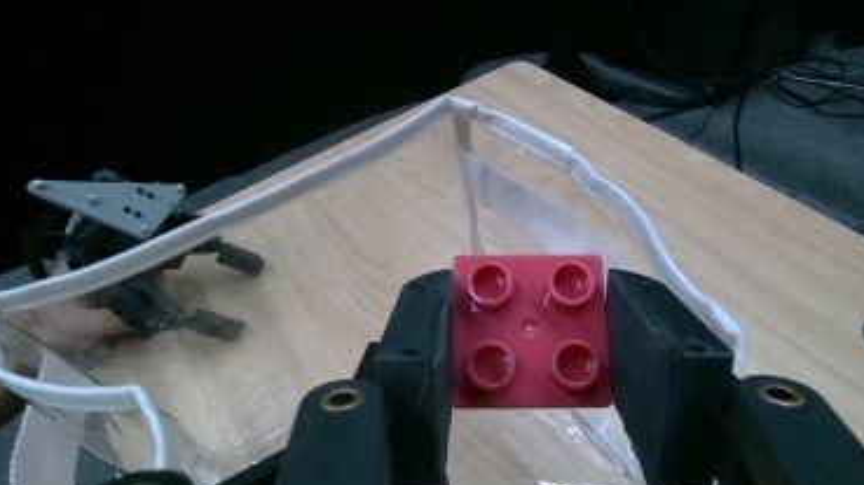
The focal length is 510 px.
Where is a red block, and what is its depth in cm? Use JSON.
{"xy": [530, 317], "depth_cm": 10.9}
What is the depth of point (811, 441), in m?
0.059
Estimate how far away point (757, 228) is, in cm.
46.6
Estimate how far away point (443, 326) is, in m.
0.085
